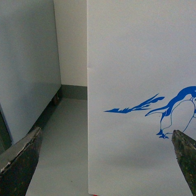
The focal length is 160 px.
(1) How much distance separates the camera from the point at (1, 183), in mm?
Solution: 61mm.
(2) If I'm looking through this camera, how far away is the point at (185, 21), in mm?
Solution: 248mm.
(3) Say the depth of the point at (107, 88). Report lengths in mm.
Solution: 324mm.
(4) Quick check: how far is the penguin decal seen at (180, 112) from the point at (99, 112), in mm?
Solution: 164mm.
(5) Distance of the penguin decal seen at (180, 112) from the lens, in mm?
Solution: 332mm.
